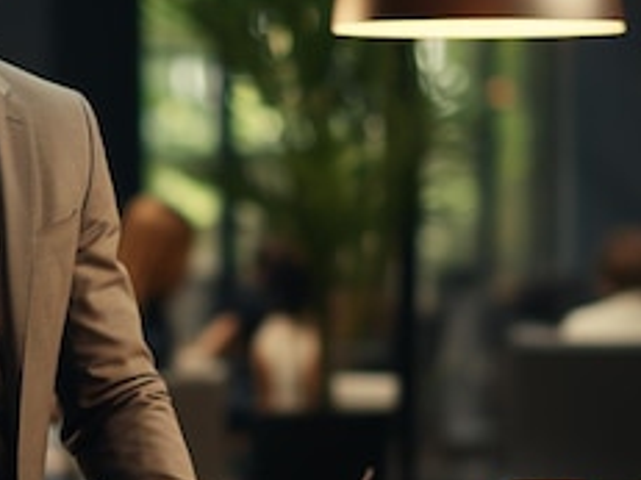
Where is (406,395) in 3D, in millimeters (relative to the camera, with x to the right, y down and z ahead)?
(285, 515, 10165)

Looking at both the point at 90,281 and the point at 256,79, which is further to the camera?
the point at 256,79

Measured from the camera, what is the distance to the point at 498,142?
1350cm

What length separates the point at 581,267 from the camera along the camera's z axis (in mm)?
12440

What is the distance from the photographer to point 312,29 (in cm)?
965

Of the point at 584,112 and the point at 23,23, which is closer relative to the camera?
the point at 23,23

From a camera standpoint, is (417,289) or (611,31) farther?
(417,289)

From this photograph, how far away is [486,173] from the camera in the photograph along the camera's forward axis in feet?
44.1

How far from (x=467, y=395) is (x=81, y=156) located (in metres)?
8.75

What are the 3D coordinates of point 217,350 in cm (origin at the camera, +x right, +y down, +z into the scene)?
(-39, 42, 1156)

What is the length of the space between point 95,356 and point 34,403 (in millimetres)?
223

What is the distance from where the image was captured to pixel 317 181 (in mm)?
9682

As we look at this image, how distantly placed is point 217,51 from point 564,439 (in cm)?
195

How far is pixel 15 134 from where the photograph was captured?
11.5 feet

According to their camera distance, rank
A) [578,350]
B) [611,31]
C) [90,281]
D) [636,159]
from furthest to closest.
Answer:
[636,159] > [578,350] > [611,31] > [90,281]

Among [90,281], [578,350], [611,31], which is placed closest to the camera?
[90,281]

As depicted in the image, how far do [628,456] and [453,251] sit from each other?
456 cm

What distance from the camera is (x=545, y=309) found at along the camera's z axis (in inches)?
487

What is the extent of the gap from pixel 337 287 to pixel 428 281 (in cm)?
291

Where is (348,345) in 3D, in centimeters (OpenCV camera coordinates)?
(10, 37, 1082)

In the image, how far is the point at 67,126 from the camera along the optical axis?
3.59 meters

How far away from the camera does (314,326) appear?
971 cm

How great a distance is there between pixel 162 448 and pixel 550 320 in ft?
28.8
